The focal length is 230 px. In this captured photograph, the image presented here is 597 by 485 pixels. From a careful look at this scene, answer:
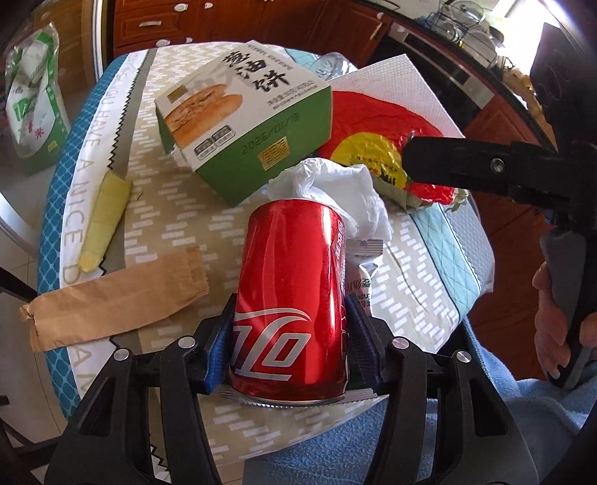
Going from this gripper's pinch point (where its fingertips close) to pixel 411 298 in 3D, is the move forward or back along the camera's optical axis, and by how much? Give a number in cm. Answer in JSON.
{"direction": "forward", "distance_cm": 5.8}

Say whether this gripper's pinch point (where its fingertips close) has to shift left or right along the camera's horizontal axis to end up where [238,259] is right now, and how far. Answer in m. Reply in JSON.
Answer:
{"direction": "left", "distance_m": 0.036}

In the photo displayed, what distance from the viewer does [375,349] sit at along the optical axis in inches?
2.87

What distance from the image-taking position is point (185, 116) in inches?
4.71

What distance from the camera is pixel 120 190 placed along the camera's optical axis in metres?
0.138

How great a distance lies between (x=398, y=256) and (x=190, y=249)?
0.182 meters

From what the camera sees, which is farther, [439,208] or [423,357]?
[439,208]

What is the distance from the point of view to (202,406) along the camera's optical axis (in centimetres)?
10.4

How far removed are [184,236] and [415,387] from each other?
15.4 cm

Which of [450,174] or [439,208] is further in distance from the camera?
[439,208]

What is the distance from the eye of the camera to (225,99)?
118 millimetres

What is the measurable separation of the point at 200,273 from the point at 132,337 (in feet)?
0.213

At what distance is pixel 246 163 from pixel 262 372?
113 millimetres

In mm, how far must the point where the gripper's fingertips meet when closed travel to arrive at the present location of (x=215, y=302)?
49

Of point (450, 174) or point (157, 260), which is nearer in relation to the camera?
point (450, 174)

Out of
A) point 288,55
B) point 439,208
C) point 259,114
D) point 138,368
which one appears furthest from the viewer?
point 288,55

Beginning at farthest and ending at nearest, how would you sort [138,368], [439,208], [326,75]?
[439,208] → [326,75] → [138,368]

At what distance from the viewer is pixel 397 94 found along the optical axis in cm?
15.6

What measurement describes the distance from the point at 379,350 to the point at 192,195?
16.1 cm

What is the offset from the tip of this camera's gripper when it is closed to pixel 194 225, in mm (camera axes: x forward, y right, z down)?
(22, -69, -47)

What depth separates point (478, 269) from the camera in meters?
0.251

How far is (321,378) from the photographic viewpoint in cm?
7.1

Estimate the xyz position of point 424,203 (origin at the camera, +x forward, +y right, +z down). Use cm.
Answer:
(21.8, 14.5, -4.2)

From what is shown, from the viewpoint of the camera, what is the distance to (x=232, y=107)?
0.116 metres

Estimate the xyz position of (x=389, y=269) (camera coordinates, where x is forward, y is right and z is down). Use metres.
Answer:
(0.194, 0.088, 0.025)

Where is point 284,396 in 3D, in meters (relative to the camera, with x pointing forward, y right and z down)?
(0.067, -0.003, 0.054)

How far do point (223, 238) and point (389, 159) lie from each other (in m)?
0.151
